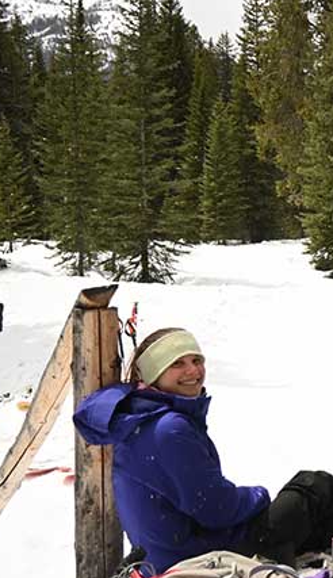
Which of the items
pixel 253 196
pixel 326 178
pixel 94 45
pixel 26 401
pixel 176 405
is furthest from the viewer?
pixel 253 196

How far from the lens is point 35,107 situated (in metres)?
41.0

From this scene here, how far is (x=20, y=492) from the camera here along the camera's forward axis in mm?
6630

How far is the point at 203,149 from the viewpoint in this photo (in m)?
37.2

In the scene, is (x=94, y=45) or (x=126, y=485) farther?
(x=94, y=45)

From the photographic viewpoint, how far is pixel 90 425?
345 centimetres

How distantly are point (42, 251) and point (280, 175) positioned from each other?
1396 centimetres

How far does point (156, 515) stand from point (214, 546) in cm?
33

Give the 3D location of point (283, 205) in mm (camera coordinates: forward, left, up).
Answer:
(34489, -6107, 4387)

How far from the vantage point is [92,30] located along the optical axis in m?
28.6

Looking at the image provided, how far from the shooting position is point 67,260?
24170 mm

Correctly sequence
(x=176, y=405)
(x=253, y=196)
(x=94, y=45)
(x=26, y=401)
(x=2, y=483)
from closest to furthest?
(x=176, y=405)
(x=2, y=483)
(x=26, y=401)
(x=94, y=45)
(x=253, y=196)

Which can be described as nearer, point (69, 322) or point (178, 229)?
point (69, 322)

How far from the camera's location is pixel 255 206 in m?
36.0

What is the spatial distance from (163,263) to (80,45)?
10.8 meters

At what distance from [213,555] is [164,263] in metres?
18.0

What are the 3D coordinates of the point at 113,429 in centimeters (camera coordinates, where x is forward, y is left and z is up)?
(336, 26, -69)

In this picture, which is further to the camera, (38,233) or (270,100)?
(38,233)

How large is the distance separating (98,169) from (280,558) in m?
21.7

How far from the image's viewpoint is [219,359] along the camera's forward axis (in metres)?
10.3

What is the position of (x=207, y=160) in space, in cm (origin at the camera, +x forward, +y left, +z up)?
(3315, -209, 649)

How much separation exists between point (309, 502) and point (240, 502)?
49cm

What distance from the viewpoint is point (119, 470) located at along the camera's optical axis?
11.3 feet
